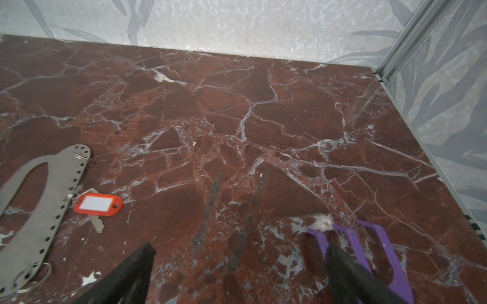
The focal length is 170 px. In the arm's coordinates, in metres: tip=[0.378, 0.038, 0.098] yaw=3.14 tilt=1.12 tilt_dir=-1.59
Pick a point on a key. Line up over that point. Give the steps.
Key: at (97, 223)
Going straight down, the gripper lands at: (232, 268)
Error right in the picture ≈ -0.143 m
Error up in the picture ≈ 0.039 m
Picture right, in the arm's axes = (cos(yaw), sin(yaw)) = (cos(3.14), sin(3.14)) = (-1.000, 0.002)
Picture up, in the arm's axes = (-sin(yaw), cos(yaw)) = (-0.002, -1.000)
Move = error right × picture right + error up × picture up = -0.143 × (-1.000, 0.002) + 0.039 × (-0.002, -1.000) = (0.143, -0.039) m
Target = tip + move = (0.378, 0.038) + (0.143, -0.039) = (0.521, -0.001) m
Length of the move = √(0.143² + (-0.039)²) = 0.148 m
Already lined up (within 0.02 m)? 0.148 ≥ 0.02, so no
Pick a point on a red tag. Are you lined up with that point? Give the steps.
Red tag: at (98, 204)
Going straight down, the gripper lands at: (232, 268)
Error right in the picture ≈ -0.149 m
Error up in the picture ≈ 0.058 m
Picture right, in the arm's axes = (cos(yaw), sin(yaw)) = (cos(3.14), sin(3.14)) = (-1.000, 0.002)
Picture up, in the arm's axes = (-sin(yaw), cos(yaw)) = (-0.002, -1.000)
Move = error right × picture right + error up × picture up = -0.149 × (-1.000, 0.002) + 0.058 × (-0.002, -1.000) = (0.149, -0.058) m
Target = tip + move = (0.378, 0.038) + (0.149, -0.058) = (0.527, -0.020) m
Length of the move = √(0.149² + (-0.058)²) = 0.160 m
Lined up (within 0.02 m)? 0.160 ≥ 0.02, so no
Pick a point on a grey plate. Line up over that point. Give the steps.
Grey plate: at (63, 184)
Going straight down, the gripper lands at: (232, 268)
Error right in the picture ≈ -0.199 m
Error up in the picture ≈ 0.080 m
Picture right, in the arm's axes = (cos(yaw), sin(yaw)) = (cos(3.14), sin(3.14)) = (-1.000, 0.002)
Picture up, in the arm's axes = (-sin(yaw), cos(yaw)) = (-0.002, -1.000)
Move = error right × picture right + error up × picture up = -0.199 × (-1.000, 0.002) + 0.080 × (-0.002, -1.000) = (0.199, -0.080) m
Target = tip + move = (0.378, 0.038) + (0.199, -0.080) = (0.577, -0.042) m
Length of the move = √(0.199² + (-0.080)²) = 0.214 m
Already lined up (within 0.02 m)? 0.214 ≥ 0.02, so no
